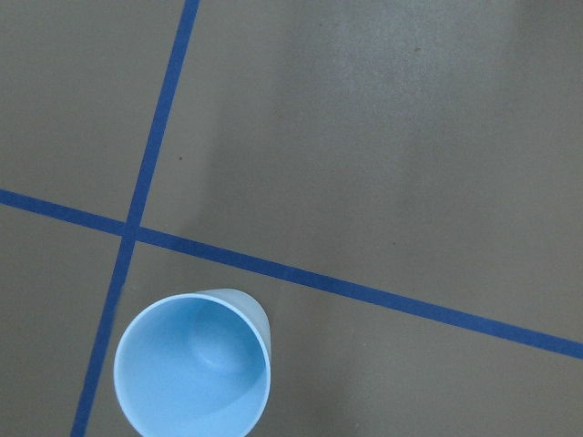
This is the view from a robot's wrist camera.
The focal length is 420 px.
Q1. How far back from the lens is pixel (496, 319)? A rough figure will do. Spell it out.
A1. two hundred seventy-three millimetres

Q2. How far into the scene is pixel (230, 101), counting from the camera? A rough figure will do. Spell it out.
A2. two hundred eighty-four millimetres

Q3. For this image, is pixel (77, 405) less than 400 millimetres away from the camera? Reply YES or NO.
A3. YES

Q4. depth from camera for pixel (157, 299)
A rough figure will do. Spell it out.
A4. two hundred eighty-five millimetres

